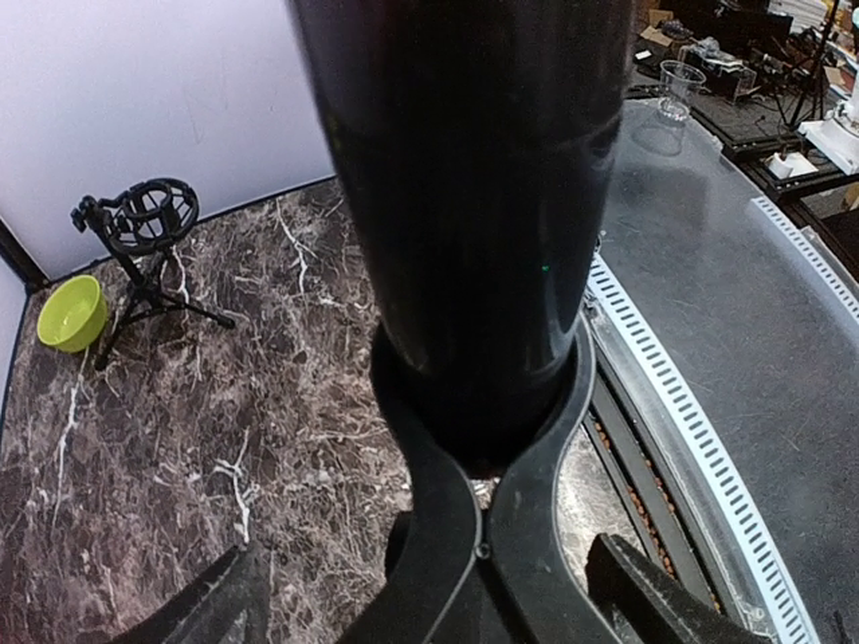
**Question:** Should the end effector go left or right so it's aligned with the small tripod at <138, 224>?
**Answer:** left

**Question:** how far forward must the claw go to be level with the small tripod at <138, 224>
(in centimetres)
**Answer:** 33.0

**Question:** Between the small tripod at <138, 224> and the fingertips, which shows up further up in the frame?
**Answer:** the small tripod at <138, 224>

